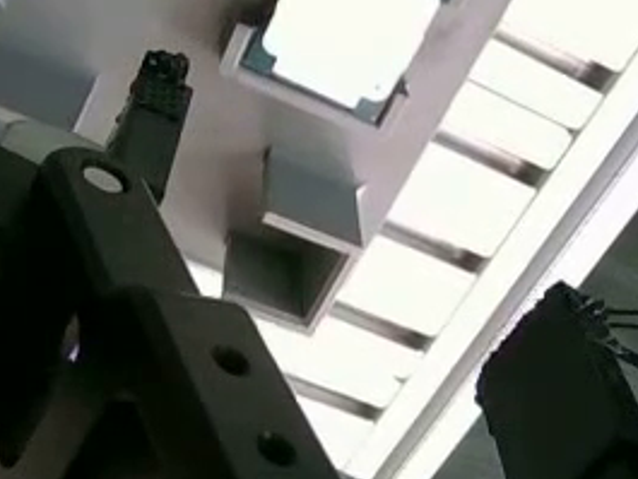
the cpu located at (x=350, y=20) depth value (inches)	11.1
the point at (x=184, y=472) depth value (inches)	3.0
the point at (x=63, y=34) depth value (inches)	11.7
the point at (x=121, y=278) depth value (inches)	3.7
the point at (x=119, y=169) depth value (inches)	4.6
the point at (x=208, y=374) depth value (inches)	3.3
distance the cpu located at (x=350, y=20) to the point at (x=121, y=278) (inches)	8.0
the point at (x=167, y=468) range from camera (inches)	3.1
